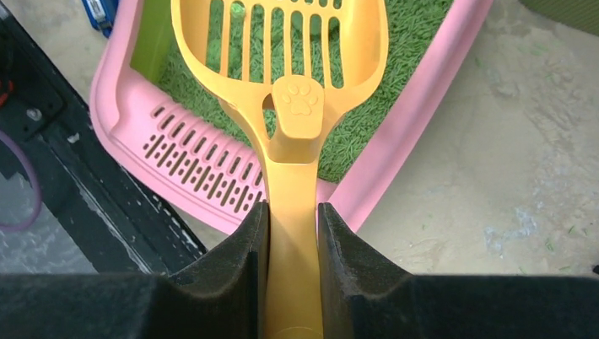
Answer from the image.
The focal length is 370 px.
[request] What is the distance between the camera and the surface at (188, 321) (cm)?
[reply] 4.4 cm.
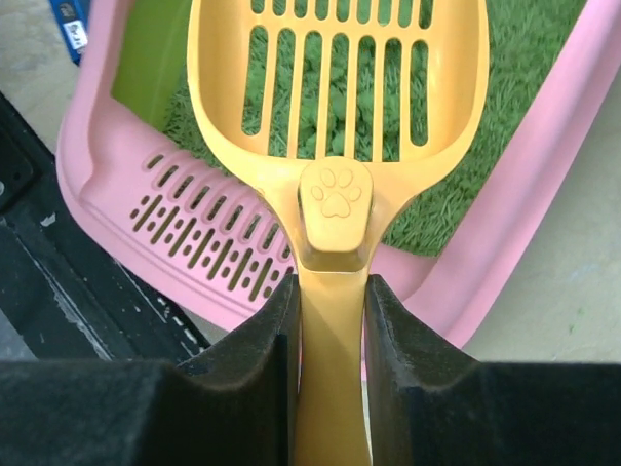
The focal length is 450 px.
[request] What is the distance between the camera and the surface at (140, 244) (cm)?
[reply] 25.7 cm.
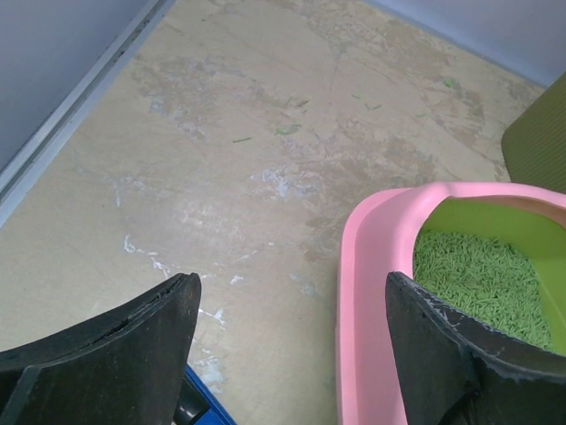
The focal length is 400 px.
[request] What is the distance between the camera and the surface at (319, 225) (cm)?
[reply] 43.1 cm.
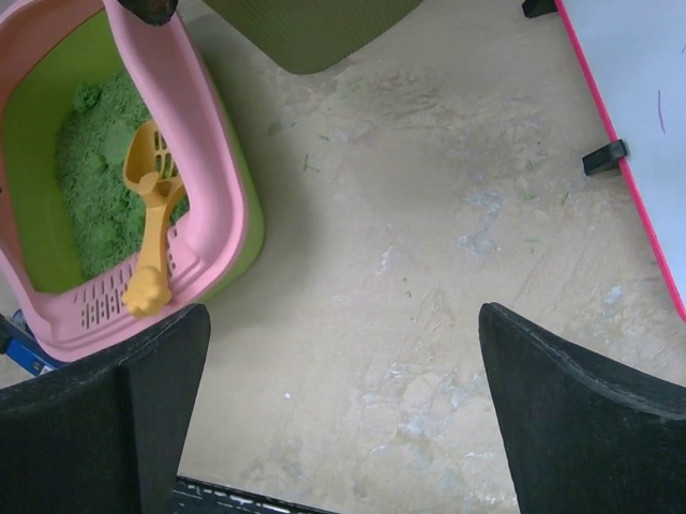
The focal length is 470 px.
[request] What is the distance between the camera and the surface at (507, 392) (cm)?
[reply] 12.1 cm.
